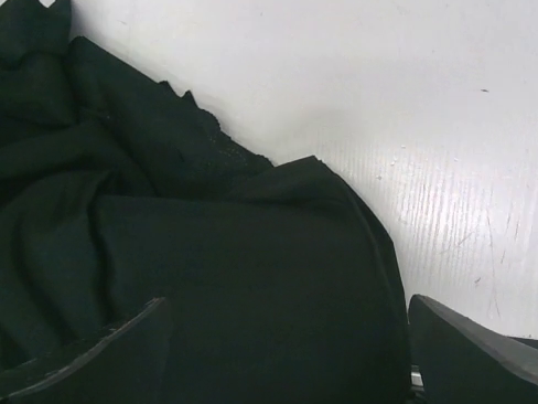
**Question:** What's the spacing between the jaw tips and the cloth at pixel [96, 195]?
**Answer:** 23.3 cm

